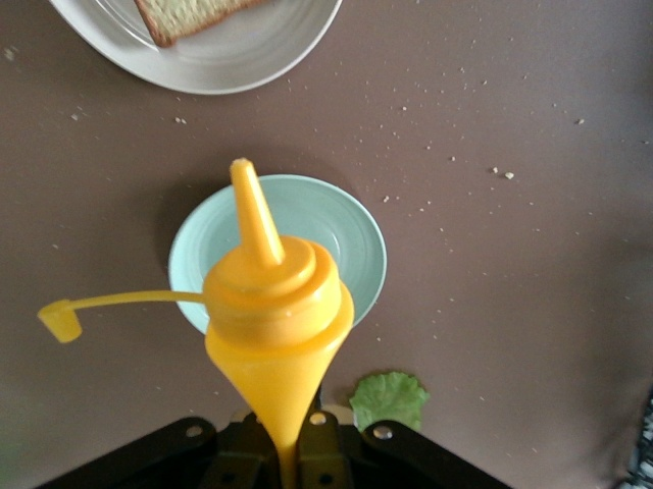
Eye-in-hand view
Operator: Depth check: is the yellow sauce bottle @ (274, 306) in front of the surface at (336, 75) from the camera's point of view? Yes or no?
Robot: Yes
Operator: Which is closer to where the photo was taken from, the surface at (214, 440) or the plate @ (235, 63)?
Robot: surface at (214, 440)
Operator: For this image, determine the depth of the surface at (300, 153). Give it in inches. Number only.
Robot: 13.2
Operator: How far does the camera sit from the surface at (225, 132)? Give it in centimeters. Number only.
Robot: 31.7
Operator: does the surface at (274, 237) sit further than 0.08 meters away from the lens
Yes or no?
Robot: Yes
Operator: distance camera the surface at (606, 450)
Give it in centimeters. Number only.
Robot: 70.5
